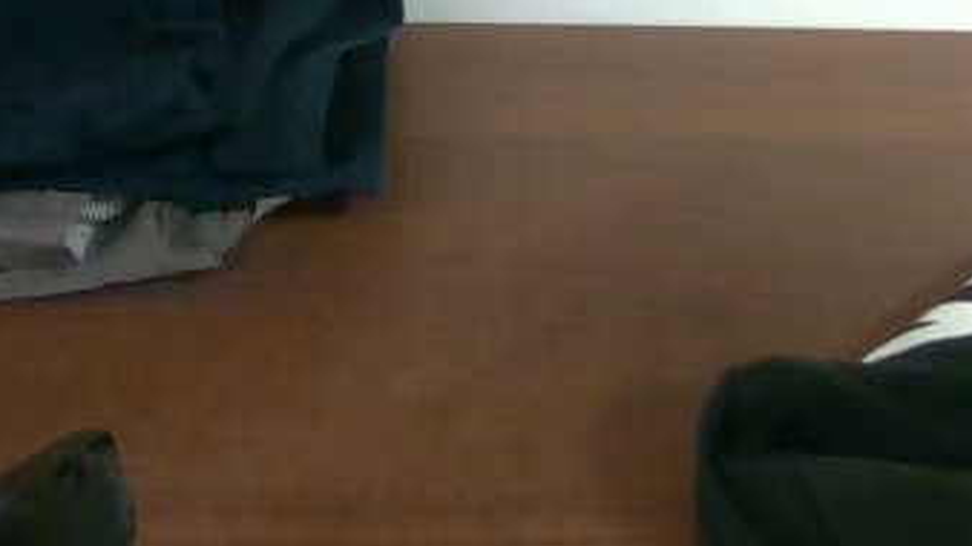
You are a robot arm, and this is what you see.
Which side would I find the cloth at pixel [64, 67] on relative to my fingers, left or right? Left.
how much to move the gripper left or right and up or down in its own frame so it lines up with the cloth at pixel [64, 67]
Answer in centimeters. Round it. Left by 23 cm and down by 8 cm.
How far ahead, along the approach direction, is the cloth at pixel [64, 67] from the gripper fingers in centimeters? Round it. 31 cm.
